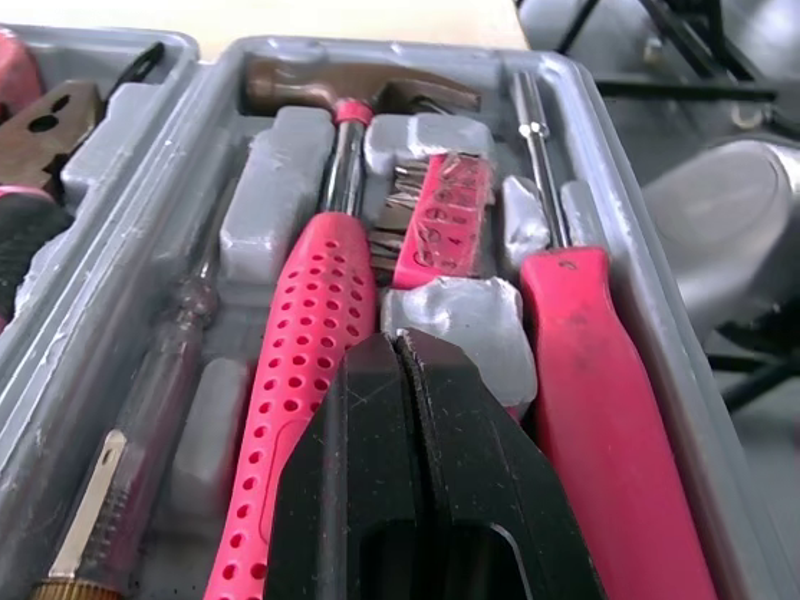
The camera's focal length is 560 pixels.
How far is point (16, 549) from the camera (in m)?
0.079
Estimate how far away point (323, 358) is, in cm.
9.7
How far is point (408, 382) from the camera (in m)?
0.081
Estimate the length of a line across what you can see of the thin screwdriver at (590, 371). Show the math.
Real span ≈ 2.0 cm
Endpoints: (538, 389), (638, 356)
Apparent span = √((638 - 538)² + (389 - 356)²) = 105 px
